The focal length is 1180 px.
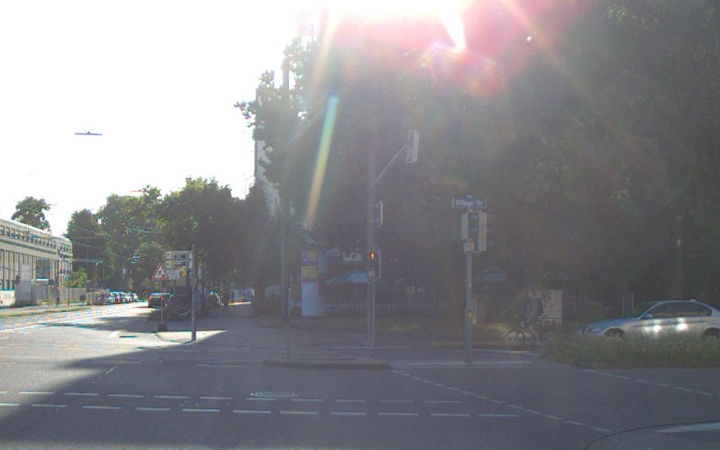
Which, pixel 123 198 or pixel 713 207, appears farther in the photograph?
pixel 123 198

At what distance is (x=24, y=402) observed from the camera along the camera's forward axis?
16.4 metres

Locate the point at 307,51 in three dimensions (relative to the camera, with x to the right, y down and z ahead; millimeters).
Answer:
(-2292, -7215, 51725)

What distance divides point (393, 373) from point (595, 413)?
691 cm

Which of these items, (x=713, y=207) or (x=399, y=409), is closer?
(x=399, y=409)

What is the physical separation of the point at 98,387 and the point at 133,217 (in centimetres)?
6028

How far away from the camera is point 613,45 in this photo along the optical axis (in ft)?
145

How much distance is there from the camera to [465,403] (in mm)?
17817

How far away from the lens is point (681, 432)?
1407cm

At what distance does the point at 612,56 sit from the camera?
4380cm

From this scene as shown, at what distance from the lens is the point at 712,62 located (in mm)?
46232

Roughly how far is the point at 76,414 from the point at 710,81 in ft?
114

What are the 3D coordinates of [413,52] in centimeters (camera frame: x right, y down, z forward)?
(203, -628, 4569)

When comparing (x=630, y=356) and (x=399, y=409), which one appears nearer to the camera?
(x=399, y=409)

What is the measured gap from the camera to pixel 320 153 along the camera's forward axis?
49.4 meters

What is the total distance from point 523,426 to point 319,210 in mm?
35969

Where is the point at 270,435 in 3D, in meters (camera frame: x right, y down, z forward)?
(-1.02, 2.31, 13.40)

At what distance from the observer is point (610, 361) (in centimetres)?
2457

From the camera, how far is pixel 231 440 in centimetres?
1282

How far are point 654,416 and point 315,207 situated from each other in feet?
113

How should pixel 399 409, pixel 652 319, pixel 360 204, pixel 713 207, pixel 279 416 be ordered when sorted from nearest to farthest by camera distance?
pixel 279 416
pixel 399 409
pixel 652 319
pixel 713 207
pixel 360 204

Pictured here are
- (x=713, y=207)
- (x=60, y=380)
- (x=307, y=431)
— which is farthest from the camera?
(x=713, y=207)

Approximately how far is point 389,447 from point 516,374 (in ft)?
34.5
